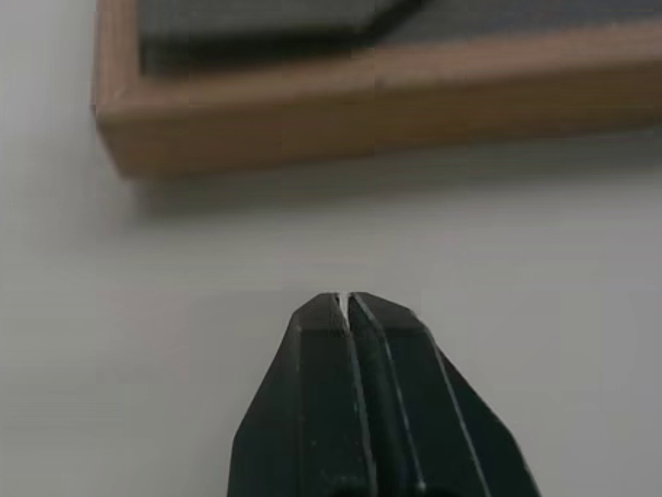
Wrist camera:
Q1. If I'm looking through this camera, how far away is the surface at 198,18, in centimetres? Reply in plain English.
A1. In this image, the depth of the surface at 198,18 is roughly 10.7 cm.

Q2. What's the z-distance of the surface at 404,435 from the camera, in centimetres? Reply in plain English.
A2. The surface at 404,435 has a depth from the camera of 6.1 cm.

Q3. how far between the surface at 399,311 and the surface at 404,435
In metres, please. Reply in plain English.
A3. Measured point to point, the surface at 399,311 and the surface at 404,435 are 0.024 m apart.

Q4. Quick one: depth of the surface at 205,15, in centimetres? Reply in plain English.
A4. The distance between the lens and the surface at 205,15 is 10.7 cm.

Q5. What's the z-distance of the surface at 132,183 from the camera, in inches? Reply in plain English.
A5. From where the picture was taken, the surface at 132,183 is about 4.8 in away.

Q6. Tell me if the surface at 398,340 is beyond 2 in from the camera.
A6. yep

